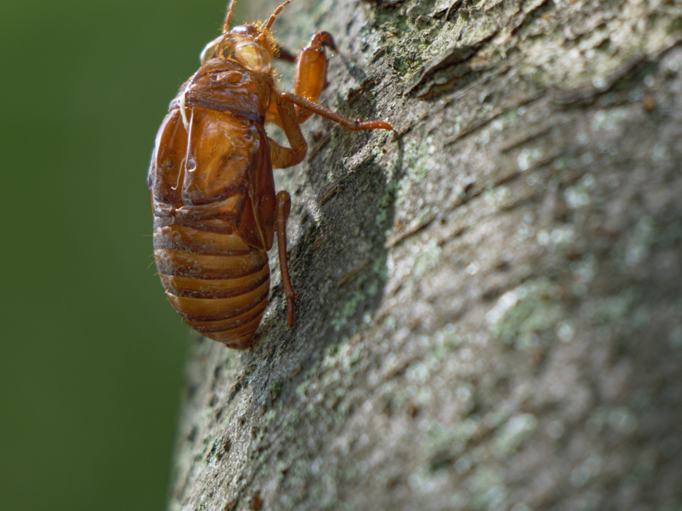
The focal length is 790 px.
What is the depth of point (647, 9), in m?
0.050
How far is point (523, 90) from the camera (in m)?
0.053
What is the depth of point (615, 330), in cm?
4.3
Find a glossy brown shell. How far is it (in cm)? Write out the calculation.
Location: (215, 202)
Edge pixels: (215, 339), (217, 59)
Size in pixels = √((217 − 215)² + (339 − 59)²) = 280 px
Actual size ≈ 2.7 cm
Depth = focal length × actual size ÷ size in pixels = 790 × 2.7 ÷ 280 = 7.6 cm
